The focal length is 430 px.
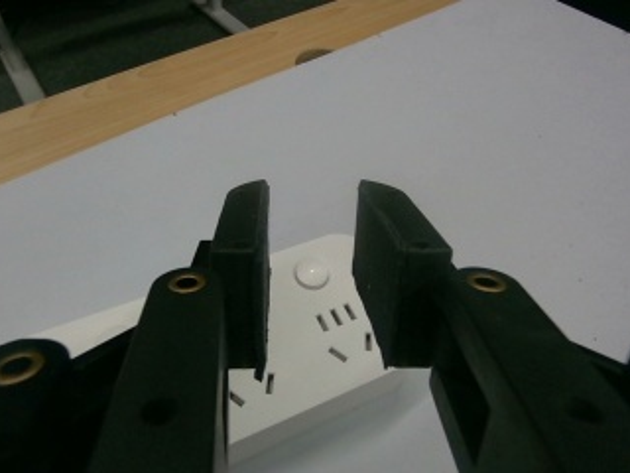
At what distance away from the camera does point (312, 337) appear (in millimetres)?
169

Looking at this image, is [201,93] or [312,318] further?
[201,93]

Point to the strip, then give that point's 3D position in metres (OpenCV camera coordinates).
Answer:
(329,328), at (0.006, 0.037, 0.173)

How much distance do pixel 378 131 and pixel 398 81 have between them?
2.54 inches

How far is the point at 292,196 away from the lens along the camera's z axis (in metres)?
0.259

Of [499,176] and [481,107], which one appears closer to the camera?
[499,176]

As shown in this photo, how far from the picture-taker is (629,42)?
0.407 m

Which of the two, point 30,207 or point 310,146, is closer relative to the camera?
point 30,207

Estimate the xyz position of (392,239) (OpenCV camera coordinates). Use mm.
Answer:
(15, 1, 86)

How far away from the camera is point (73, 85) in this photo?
1311 millimetres

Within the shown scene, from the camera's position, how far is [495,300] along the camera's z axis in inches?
2.90

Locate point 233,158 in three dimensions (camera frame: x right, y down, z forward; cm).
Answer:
(-5.3, -5.0, 27.2)

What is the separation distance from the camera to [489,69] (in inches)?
14.25

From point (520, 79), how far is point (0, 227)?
0.383 m

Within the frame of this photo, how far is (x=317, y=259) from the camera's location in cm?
19.2

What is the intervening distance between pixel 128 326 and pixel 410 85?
0.905ft

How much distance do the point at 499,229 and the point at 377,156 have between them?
0.287 feet

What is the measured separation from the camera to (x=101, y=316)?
164 mm
